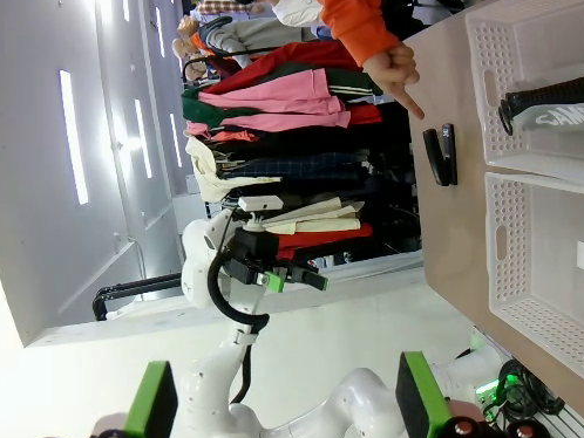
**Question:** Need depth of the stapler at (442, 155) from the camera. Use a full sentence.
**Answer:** The estimated depth of the stapler at (442, 155) from the camera is 809 mm.

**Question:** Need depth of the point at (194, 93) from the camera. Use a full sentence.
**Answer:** The estimated depth of the point at (194, 93) from the camera is 1938 mm.

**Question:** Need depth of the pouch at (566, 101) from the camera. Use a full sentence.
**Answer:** The estimated depth of the pouch at (566, 101) from the camera is 340 mm.

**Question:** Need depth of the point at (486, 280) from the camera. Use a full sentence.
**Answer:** The estimated depth of the point at (486, 280) from the camera is 730 mm.

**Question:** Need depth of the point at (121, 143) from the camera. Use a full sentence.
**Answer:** The estimated depth of the point at (121, 143) from the camera is 4253 mm.

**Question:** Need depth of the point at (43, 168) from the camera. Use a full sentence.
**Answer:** The estimated depth of the point at (43, 168) from the camera is 2520 mm.

